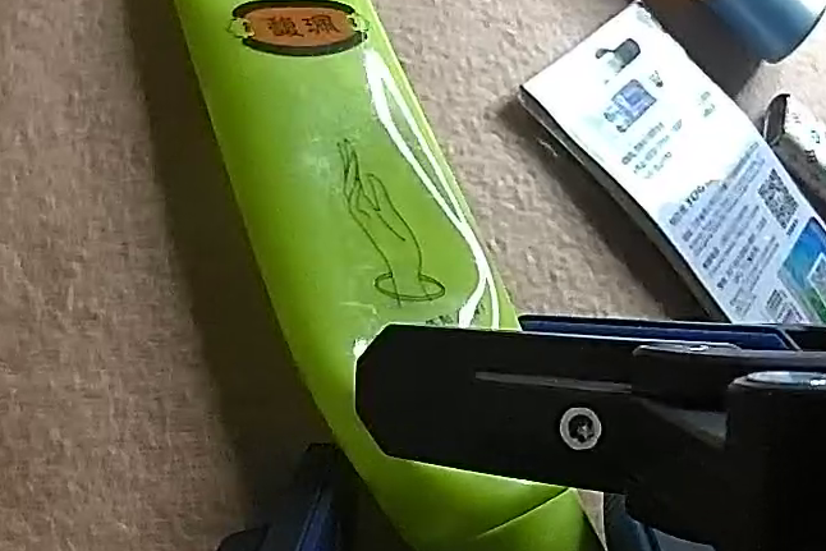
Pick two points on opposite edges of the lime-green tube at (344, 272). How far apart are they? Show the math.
Physical size ≈ 3.6 cm
Endpoints: (274, 304), (471, 217)
Apparent size = sqrt((471 - 274)^2 + (304 - 217)^2) = 215 px
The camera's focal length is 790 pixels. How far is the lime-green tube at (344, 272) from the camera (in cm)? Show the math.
Depth = focal length * physical size / apparent size = 790 * 3.6 / 215 = 13.2 cm
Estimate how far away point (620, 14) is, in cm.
20.1
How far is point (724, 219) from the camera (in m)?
0.184
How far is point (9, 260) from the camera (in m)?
0.113
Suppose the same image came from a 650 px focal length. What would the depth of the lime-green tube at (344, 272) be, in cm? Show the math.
Depth = focal length * physical size / apparent size = 650 * 3.6 / 215 = 10.9 cm
